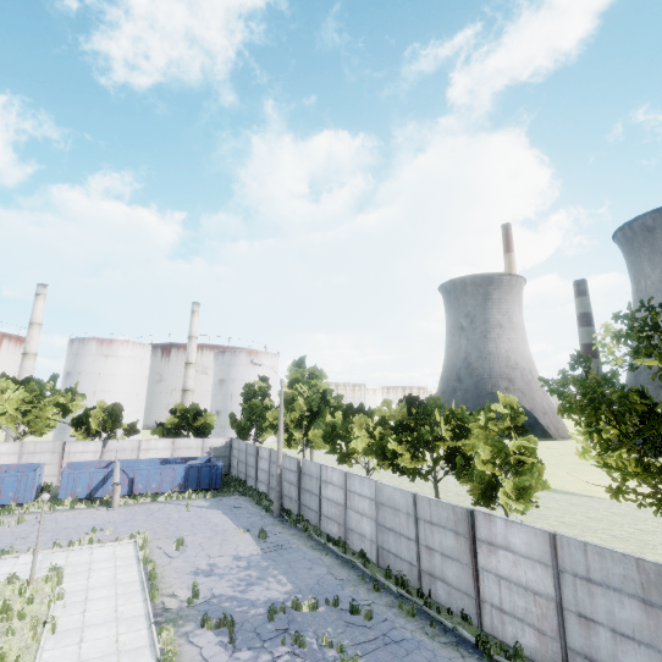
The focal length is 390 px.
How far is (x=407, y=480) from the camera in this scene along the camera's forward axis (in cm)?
4040

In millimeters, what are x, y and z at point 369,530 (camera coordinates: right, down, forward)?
(1820, 9736, 19535)

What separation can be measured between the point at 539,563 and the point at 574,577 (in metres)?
1.02

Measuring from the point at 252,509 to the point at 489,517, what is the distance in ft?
61.9

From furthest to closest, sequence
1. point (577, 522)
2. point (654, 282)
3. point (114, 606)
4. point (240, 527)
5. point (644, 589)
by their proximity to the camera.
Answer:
point (654, 282)
point (577, 522)
point (240, 527)
point (114, 606)
point (644, 589)

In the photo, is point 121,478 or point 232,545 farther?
point 121,478

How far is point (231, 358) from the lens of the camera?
74317 mm

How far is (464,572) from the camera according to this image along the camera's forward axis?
14.4 m

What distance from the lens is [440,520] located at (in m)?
15.5

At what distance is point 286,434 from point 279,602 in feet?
55.6

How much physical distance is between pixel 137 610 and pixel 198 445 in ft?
86.9

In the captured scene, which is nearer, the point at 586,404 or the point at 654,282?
the point at 586,404

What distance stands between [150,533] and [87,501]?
8.82 meters

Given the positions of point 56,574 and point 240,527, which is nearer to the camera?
point 56,574

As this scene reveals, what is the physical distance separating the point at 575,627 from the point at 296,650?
7.90m

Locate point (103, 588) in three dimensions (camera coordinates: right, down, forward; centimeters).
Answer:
(-911, 1026, 1572)

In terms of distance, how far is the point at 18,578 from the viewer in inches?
627

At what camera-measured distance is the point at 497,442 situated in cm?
1937

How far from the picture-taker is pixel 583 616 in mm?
11069

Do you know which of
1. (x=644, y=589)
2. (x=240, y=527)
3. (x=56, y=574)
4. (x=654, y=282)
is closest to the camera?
(x=644, y=589)

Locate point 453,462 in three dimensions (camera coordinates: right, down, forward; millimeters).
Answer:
(7076, 7652, 23332)

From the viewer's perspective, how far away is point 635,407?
10.4 metres

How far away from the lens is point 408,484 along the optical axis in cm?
3853
